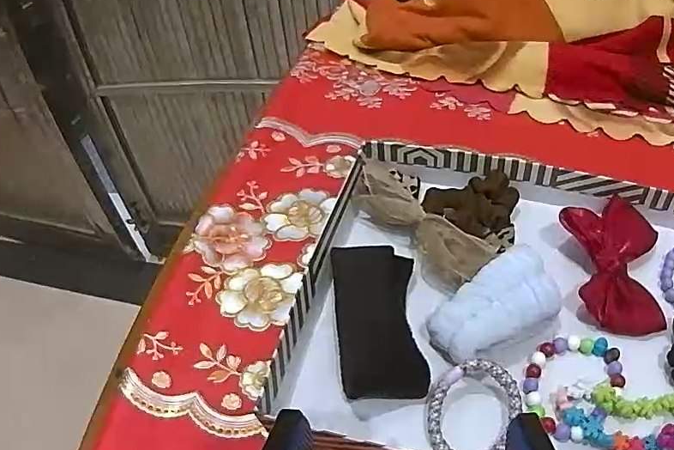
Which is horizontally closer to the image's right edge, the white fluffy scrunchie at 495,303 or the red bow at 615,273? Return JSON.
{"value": "the red bow"}

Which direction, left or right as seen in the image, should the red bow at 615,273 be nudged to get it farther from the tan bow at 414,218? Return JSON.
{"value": "right"}

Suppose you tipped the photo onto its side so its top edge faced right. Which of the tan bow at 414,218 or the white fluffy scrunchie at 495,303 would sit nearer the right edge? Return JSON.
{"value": "the tan bow"}

